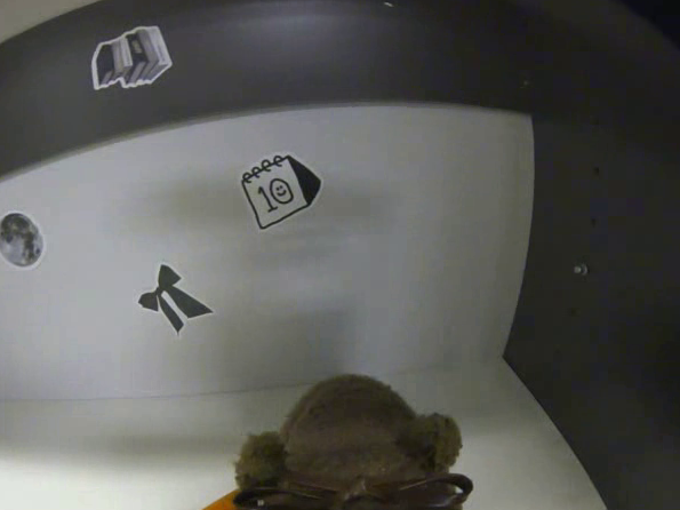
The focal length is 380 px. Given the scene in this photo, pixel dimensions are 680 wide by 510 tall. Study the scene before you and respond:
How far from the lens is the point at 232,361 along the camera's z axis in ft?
0.758

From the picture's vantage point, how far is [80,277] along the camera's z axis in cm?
18.9

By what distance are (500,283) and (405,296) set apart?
7.4cm

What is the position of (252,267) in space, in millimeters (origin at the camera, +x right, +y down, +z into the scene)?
(-51, 7, 210)

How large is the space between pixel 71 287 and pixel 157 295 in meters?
0.062

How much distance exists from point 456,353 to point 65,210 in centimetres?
29.2

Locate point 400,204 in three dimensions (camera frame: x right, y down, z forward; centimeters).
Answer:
(3.6, -3.4, 21.3)

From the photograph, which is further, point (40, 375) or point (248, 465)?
point (40, 375)

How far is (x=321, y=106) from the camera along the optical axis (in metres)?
0.184

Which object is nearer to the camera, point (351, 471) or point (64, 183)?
point (351, 471)

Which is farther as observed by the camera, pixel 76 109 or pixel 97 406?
pixel 97 406

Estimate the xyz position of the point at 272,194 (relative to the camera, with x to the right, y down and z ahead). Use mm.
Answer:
(-36, -38, 198)

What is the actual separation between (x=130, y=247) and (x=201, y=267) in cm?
4.6

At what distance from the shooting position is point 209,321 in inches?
8.57

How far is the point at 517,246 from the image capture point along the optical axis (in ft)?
0.779

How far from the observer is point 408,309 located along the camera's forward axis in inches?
9.47

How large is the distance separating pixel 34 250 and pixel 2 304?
2.50 inches

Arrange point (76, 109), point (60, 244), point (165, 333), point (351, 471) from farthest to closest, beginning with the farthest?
point (165, 333) > point (60, 244) > point (76, 109) > point (351, 471)

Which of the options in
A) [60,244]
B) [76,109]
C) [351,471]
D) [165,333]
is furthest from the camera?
[165,333]

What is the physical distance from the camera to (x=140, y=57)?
15.2cm

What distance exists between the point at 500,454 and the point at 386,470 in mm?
135

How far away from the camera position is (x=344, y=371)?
0.250 meters

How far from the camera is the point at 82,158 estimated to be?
165 millimetres
